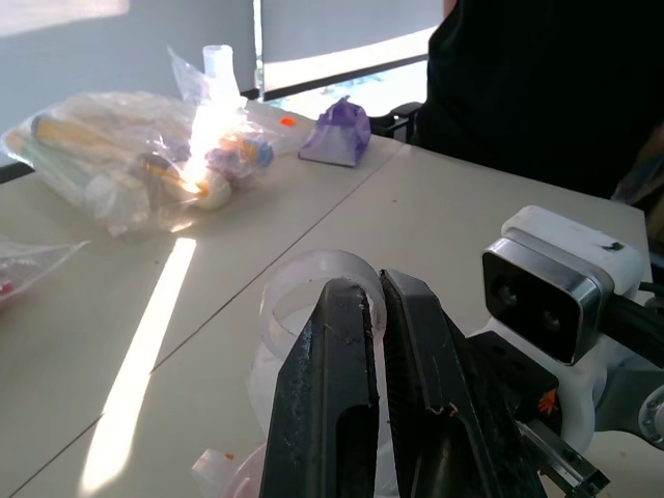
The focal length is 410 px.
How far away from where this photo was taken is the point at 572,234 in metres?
0.148

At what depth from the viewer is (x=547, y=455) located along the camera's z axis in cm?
14.3

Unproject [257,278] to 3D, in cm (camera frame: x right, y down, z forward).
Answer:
(-7.8, 3.0, 42.7)

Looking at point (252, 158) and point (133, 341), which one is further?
point (252, 158)

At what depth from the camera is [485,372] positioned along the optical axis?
0.068m

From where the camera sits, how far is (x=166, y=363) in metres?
0.335

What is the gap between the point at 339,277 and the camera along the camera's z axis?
90 mm

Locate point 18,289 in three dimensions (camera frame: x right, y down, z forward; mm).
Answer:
(-273, 35, 351)

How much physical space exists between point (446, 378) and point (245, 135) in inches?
20.40

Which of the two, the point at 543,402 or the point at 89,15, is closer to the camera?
the point at 543,402

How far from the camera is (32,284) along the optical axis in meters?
0.391

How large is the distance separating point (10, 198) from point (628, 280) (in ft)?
2.018

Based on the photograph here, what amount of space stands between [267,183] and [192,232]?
149 millimetres

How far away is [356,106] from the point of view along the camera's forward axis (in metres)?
0.688

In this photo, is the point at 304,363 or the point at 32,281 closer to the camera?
the point at 304,363

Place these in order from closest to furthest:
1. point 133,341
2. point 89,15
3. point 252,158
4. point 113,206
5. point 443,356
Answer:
point 443,356 < point 133,341 < point 113,206 < point 252,158 < point 89,15

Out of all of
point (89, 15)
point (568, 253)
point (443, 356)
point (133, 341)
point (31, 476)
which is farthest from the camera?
point (89, 15)

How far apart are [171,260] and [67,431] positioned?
0.191 m

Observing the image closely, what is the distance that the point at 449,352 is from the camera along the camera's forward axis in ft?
0.228

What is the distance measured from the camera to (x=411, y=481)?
0.206 feet

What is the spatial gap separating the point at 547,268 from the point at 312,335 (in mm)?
102

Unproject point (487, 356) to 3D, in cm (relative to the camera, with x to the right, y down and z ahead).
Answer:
(6.4, 4.4, 17.0)

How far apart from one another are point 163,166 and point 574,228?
450 millimetres
